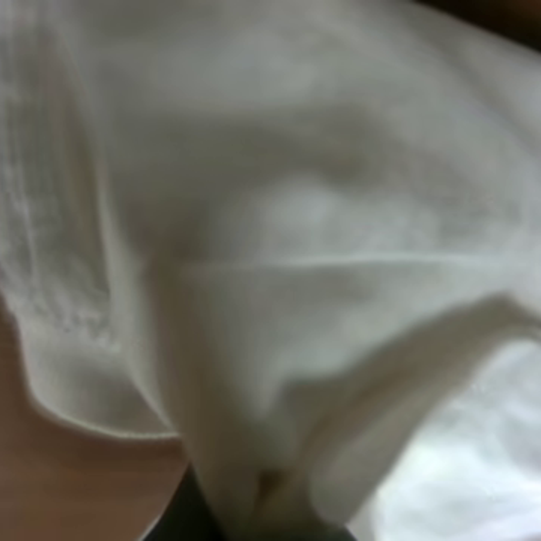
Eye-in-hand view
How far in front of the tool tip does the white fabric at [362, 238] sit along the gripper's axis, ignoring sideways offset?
Approximately 4.3 cm
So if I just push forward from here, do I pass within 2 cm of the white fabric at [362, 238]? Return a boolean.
False
